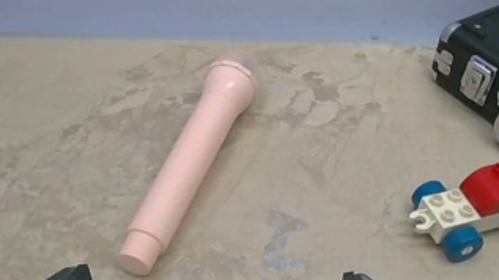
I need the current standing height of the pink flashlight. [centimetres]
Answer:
4.5
